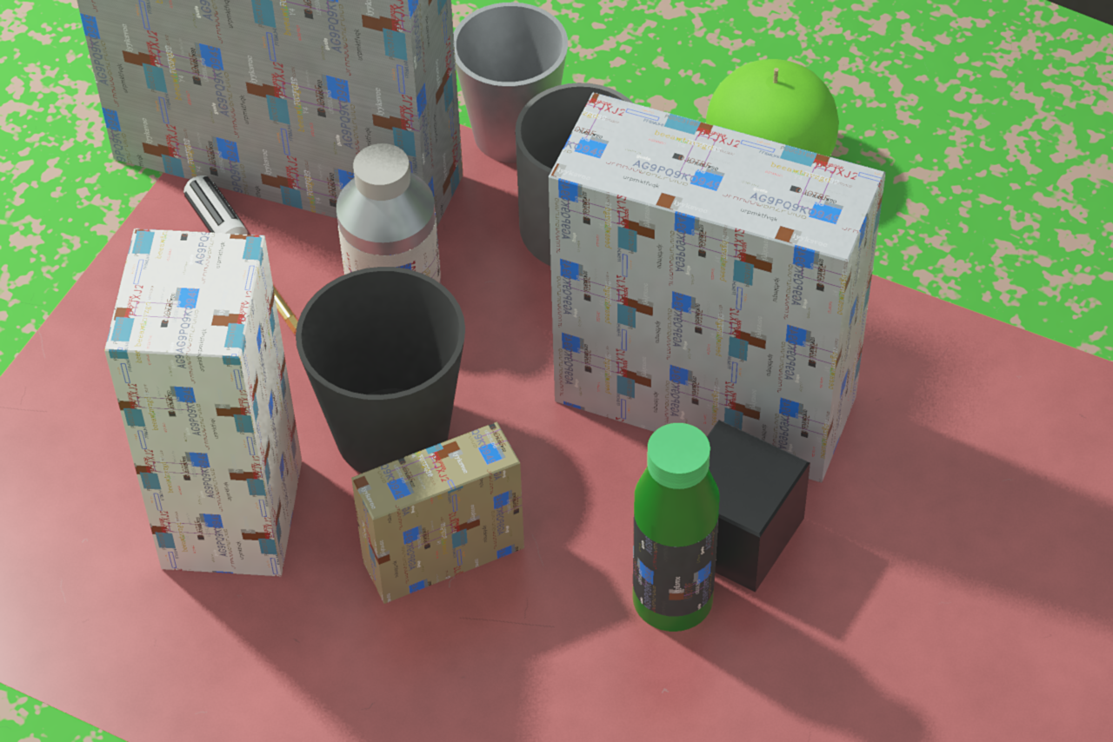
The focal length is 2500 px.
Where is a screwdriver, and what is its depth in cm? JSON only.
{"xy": [225, 222], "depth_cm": 145.2}
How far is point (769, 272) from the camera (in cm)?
123.6
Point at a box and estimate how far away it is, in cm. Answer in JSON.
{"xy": [206, 400], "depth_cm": 120.4}
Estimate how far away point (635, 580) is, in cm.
128.9
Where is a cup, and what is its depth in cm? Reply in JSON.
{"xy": [506, 57], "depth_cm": 150.1}
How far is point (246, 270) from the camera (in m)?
1.206
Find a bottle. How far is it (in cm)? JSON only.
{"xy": [387, 215], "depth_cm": 136.0}
